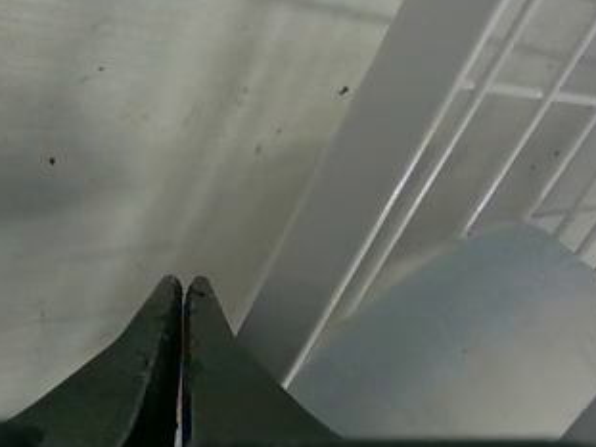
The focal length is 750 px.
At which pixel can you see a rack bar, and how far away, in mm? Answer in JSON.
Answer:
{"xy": [437, 96], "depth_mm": 113}

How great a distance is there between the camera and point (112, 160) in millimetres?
153

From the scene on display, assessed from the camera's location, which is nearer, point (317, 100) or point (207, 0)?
point (207, 0)

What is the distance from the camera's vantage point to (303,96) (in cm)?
17.9

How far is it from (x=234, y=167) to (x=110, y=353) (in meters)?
0.085

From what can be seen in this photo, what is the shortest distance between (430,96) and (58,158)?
0.073m

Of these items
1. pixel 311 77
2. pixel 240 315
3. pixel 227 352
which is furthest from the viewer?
pixel 240 315

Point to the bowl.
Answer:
(493, 338)

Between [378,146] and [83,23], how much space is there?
0.184 feet

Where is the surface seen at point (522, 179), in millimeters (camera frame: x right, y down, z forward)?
(87, -18, 302)

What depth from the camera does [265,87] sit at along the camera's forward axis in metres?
0.169

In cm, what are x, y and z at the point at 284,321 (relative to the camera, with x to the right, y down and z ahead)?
(-0.3, 1.8, 13.6)

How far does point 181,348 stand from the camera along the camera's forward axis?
113 millimetres

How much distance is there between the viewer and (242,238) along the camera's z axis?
7.87 inches

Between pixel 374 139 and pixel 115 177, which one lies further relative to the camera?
pixel 115 177

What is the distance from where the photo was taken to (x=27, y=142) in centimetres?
13.6

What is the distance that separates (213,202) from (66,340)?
0.050 m

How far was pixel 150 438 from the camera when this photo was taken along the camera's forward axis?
0.072 m

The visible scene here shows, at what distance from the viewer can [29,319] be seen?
16.6 cm
